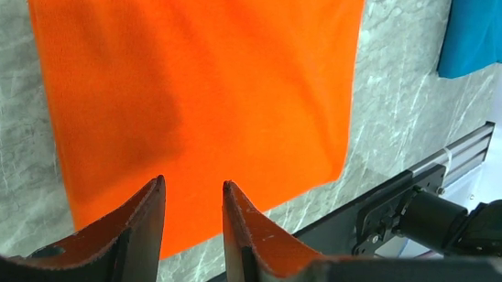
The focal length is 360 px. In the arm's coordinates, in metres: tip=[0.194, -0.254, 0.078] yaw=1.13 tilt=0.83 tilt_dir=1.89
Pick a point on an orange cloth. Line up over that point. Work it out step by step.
Orange cloth: at (197, 42)
Spot straight below the gripper: (132, 149)
Offset right in the picture ≈ 0.041 m
Offset up in the picture ≈ 0.054 m
Picture right, in the arm's axes = (cos(yaw), sin(yaw)) = (cos(1.13), sin(1.13)) = (0.427, 0.904)
Picture up, in the arm's axes = (-sin(yaw), cos(yaw)) = (-0.904, 0.427)
Move = offset right × picture right + offset up × picture up = 0.041 × (0.427, 0.904) + 0.054 × (-0.904, 0.427) = (-0.031, 0.060) m
New position = tip + move = (0.194, -0.254) + (-0.031, 0.060) = (0.163, -0.194) m
Length of the move = √((-0.031)² + 0.060²) = 0.068 m
Lined up to begin with (within 0.02 m)? 0.068 ≥ 0.02, so no
